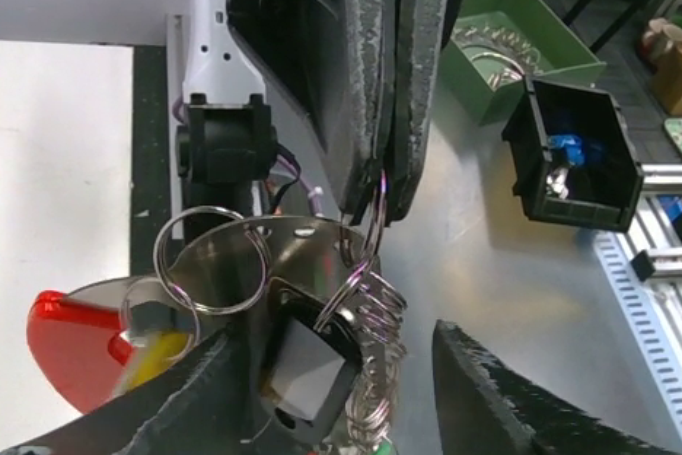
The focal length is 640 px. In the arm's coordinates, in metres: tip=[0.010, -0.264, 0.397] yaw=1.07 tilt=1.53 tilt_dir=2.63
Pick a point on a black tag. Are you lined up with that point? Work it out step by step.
Black tag: at (311, 366)
Spot straight below the gripper: (343, 336)
Offset right in the image ~ -0.008 m
Offset up in the image ~ -0.014 m
Image right, in the arm's axes = (cos(yaw), sin(yaw)) = (cos(1.07), sin(1.07)) = (0.480, 0.877)
Image up, in the arm's axes = (-sin(yaw), cos(yaw)) = (-0.877, 0.480)
Move = offset right * image right + offset up * image up = -0.008 * (0.480, 0.877) + (-0.014) * (-0.877, 0.480) = (0.008, -0.014) m
Target = tip + move = (0.010, -0.264) + (0.008, -0.014) = (0.018, -0.278) m
Distance to move = sqrt(0.008**2 + (-0.014)**2) = 0.016 m
Lined up (within 0.02 m)? 0.016 < 0.02, so yes
